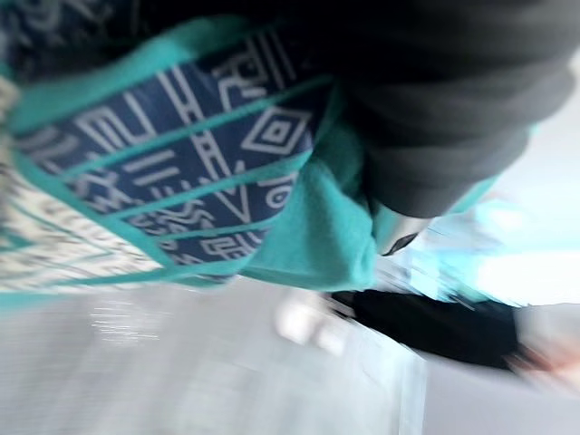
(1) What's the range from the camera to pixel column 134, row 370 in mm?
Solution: ~776 mm
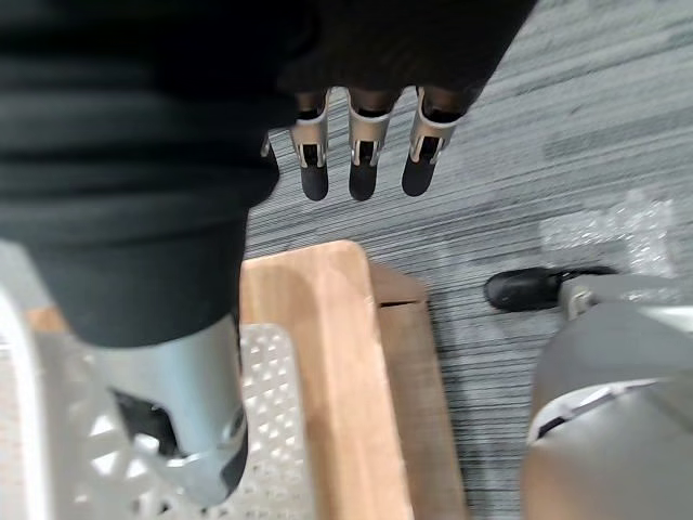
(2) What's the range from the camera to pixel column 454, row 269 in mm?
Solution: ~611 mm
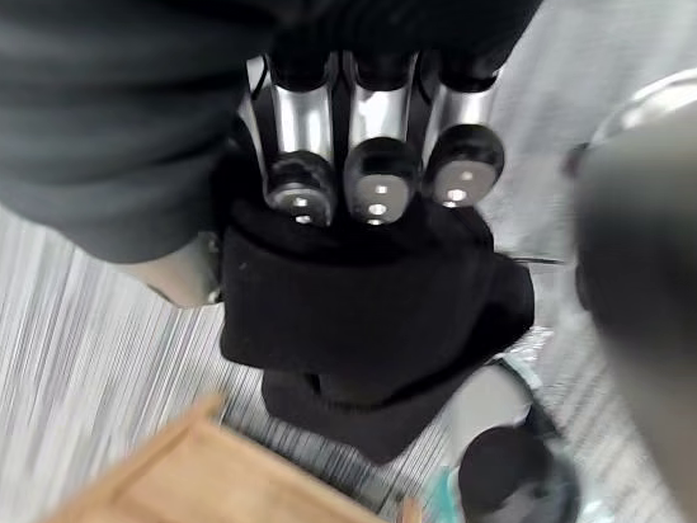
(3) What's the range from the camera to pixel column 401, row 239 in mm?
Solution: ~103 mm
